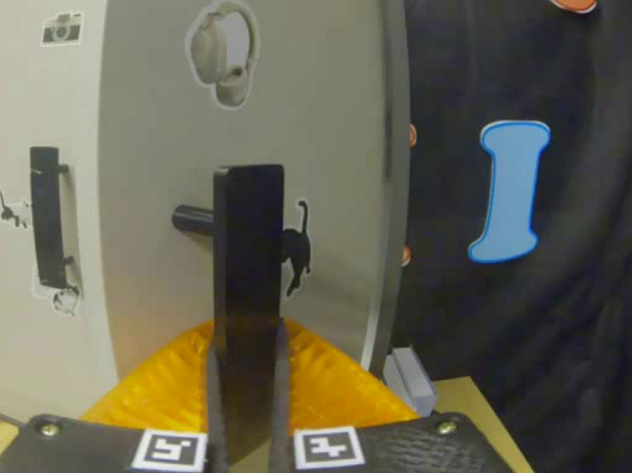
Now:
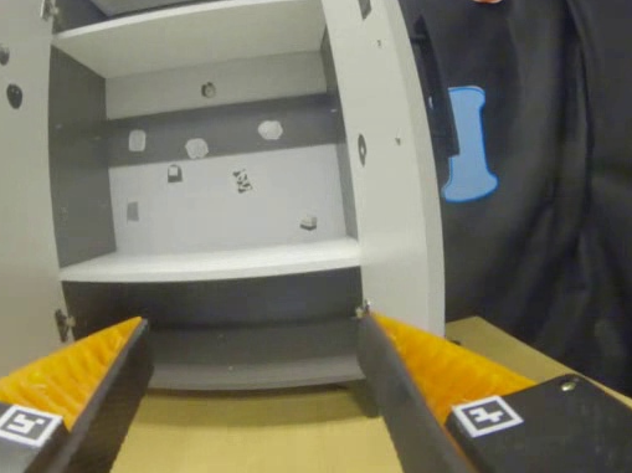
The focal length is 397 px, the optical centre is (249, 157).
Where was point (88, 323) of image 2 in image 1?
hidden
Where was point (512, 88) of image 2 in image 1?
[582, 127]
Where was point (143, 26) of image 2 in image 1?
hidden
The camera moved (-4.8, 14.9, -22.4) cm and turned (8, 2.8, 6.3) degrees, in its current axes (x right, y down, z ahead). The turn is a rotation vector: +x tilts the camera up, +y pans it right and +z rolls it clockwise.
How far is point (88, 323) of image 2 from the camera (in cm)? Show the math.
Same point in image 1: hidden, so can't triangulate
Estimated depth ≈ 62.1 cm
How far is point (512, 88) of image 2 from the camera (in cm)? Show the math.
Same point in image 1: (582, 127)
Lens distortion: too large to triangulate
Estimated depth ≈ 85.2 cm
